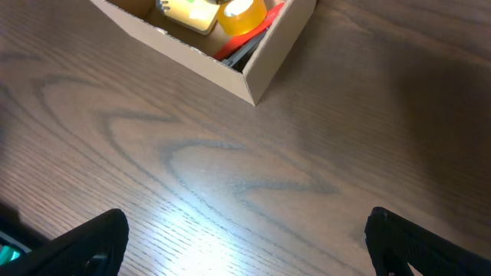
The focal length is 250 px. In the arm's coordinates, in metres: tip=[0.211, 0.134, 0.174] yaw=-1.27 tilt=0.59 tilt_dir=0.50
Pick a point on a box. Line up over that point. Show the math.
Box: pixel (181, 43)
Spot straight below the gripper: (265, 193)
Error right in the picture ≈ -0.062 m
Error up in the picture ≈ 0.126 m
Picture right, in the arm's axes = (cos(yaw), sin(yaw)) = (cos(-1.27), sin(-1.27)) = (0.296, -0.955)
Picture up, in the arm's axes = (-sin(yaw), cos(yaw)) = (0.955, 0.296)
Move = error right * picture right + error up * picture up = -0.062 * (0.296, -0.955) + 0.126 * (0.955, 0.296) = (0.102, 0.097) m
Goal = tip + move = (0.211, 0.134) + (0.102, 0.097) = (0.313, 0.231) m
Length of the move = sqrt(0.102^2 + 0.097^2) = 0.141 m
Lined up already (within 0.02 m)? 0.141 >= 0.02, so no
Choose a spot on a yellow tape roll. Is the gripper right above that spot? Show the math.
Yellow tape roll: pixel (242, 12)
Spot straight below the gripper: (265, 193)
Error right in the picture ≈ -0.020 m
Error up in the picture ≈ 0.186 m
Picture right, in the arm's axes = (cos(yaw), sin(yaw)) = (cos(-1.27), sin(-1.27)) = (0.296, -0.955)
Picture up, in the arm's axes = (-sin(yaw), cos(yaw)) = (0.955, 0.296)
Move = error right * picture right + error up * picture up = -0.020 * (0.296, -0.955) + 0.186 * (0.955, 0.296) = (0.172, 0.074) m
Goal = tip + move = (0.211, 0.134) + (0.172, 0.074) = (0.383, 0.208) m
Length of the move = sqrt(0.172^2 + 0.074^2) = 0.187 m
Lined up (within 0.02 m)? 0.187 >= 0.02, so no
